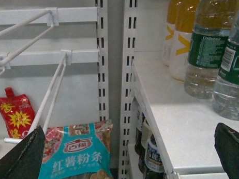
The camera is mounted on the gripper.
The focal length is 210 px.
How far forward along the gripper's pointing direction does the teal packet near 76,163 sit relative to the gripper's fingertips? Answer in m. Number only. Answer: 0.257
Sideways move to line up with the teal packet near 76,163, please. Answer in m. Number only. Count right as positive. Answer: -0.085
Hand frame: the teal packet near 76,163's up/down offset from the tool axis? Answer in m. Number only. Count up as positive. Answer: -0.326
